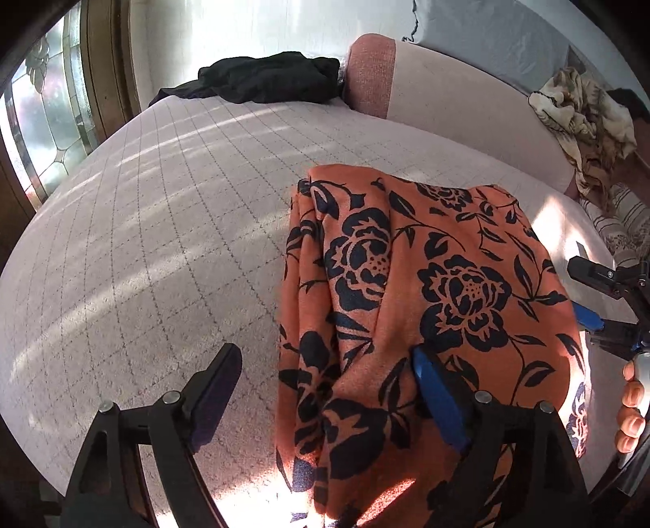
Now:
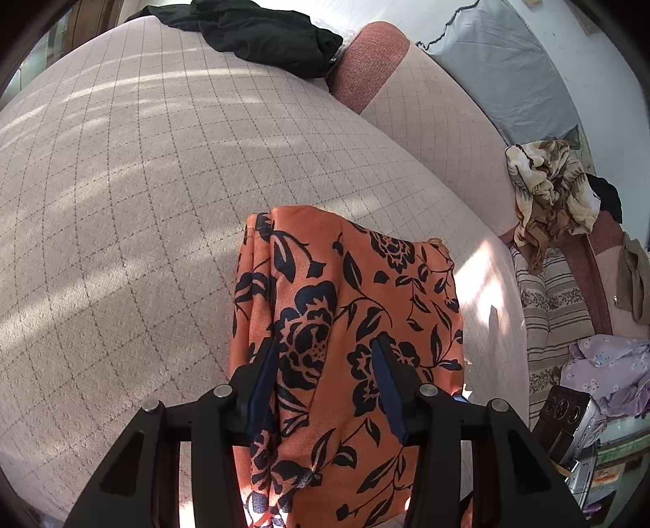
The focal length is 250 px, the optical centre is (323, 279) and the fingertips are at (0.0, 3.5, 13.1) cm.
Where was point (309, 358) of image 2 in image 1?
[368, 272]
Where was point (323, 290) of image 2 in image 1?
[368, 214]
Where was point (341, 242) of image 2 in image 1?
[382, 183]
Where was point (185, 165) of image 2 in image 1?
[232, 179]
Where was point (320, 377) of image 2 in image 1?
[384, 293]
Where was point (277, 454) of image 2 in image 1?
[331, 393]
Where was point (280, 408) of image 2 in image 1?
[338, 339]
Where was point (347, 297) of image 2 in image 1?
[400, 221]
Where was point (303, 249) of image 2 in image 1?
[341, 188]
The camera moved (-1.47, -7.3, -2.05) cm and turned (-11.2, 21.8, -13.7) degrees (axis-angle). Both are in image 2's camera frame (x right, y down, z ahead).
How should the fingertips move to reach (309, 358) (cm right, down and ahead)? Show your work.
Same point in image 1: (368, 272)
Lens distortion: small
Corrected for the turn = (368, 272) rotated by (11.2, -21.8, 13.7) degrees = (279, 222)
Disparity in y = 222 − 358 = -136 px
Pixels from centre = 222 − 279 = -57 px
Depth = (focal length × move down − pixels from centre × move ahead) / disparity = (250 × (-7.3) − (-57) × (-2.05)) / (-136) = (-1825 − 116.85) / (-136) = -1941.85 / (-136) = 14.3 cm
Right of the camera ≈ -0.8 cm
Down from the camera ≈ 4.7 cm
From the fingertips = (right, down, depth) − fingertips = (-0.8, 4.7, 14.3) − (0.0, 3.5, 13.1) = (-0.8, 1.2, 1.2) cm
Is that point where the fingertips would close? maybe
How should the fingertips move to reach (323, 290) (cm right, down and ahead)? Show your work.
Same point in image 1: (368, 214)
Lens distortion: small
Corrected for the turn = (368, 214) rotated by (11.2, -21.8, 13.7) degrees = (294, 161)
Disparity in y = 161 − 290 = -129 px
Pixels from centre = 161 − 279 = -118 px
Depth = (focal length × move down − pixels from centre × move ahead) / disparity = (250 × (-7.3) − (-118) × (-2.05)) / (-129) = (-1825 − 241.9) / (-129) = -2066.9 / (-129) = 16.0 cm
Right of the camera = (x − centre x) × depth / focal length = (323 − 323) × 16.0 / 250 = 0.0 cm
Down from the camera = (y − centre y) × depth / focal length = (290 − 279) × 16.0 / 250 = 0.7 cm
From the fingertips = (right, down, depth) − fingertips = (0.0, 0.7, 16.0) − (0.0, 3.5, 13.1) = (0.0, -2.8, 2.9) cm
Is that point where the fingertips would close? no
